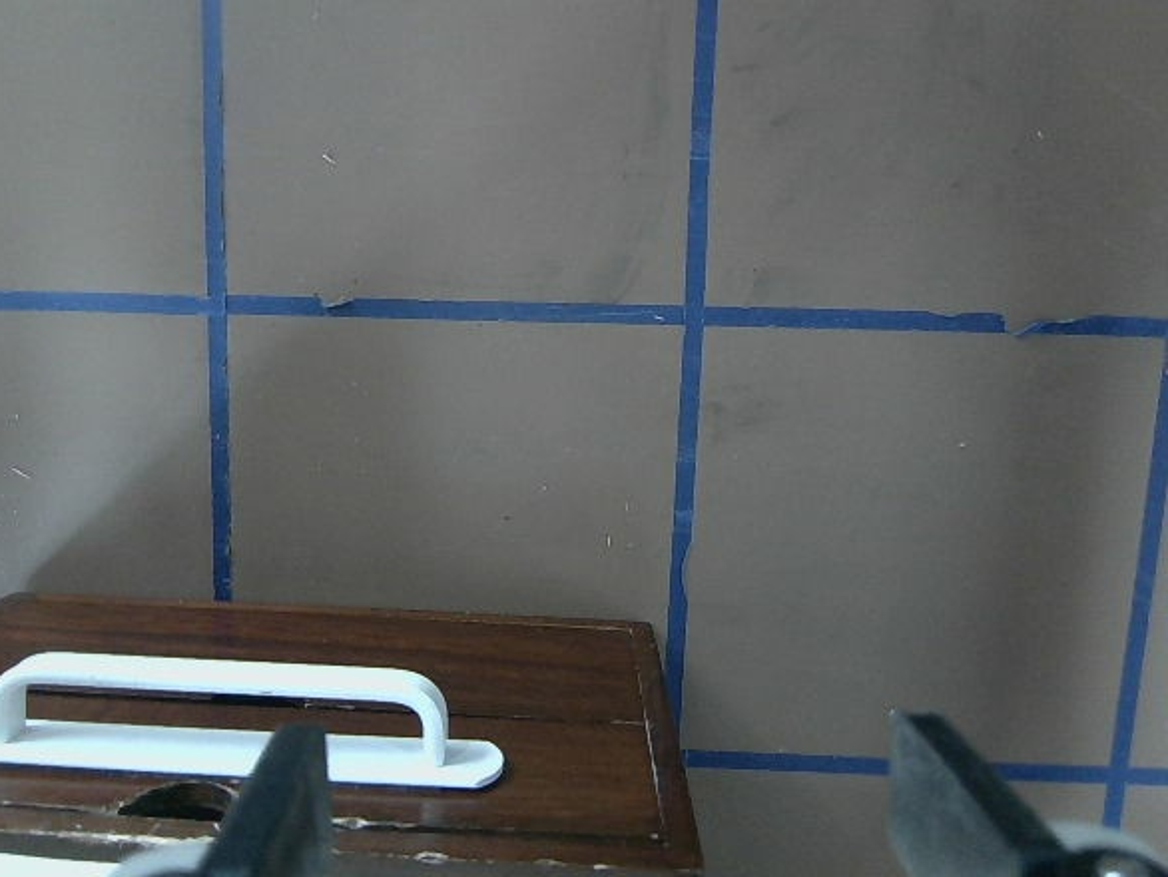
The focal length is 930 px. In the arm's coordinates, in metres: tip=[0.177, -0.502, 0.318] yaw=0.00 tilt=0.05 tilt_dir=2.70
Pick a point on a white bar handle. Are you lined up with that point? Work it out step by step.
White bar handle: at (54, 668)
Going straight down, the gripper lands at: (590, 464)
Offset right in the image ≈ -0.192 m
Offset up in the image ≈ -0.048 m
Image right, in the arm's axes = (cos(yaw), sin(yaw)) = (cos(0.00), sin(0.00)) = (1.000, 0.000)
Image up, in the arm's axes = (-sin(yaw), cos(yaw)) = (0.000, 1.000)
Move = offset right × image right + offset up × image up = -0.192 × (1.000, 0.000) + (-0.048) × (0.000, 1.000) = (-0.192, -0.048) m
New position = tip + move = (0.177, -0.502) + (-0.192, -0.048) = (-0.015, -0.550) m
Length of the move = √((-0.192)² + (-0.048)²) = 0.198 m
Lined up (within 0.02 m)? 0.198 ≥ 0.02, so no
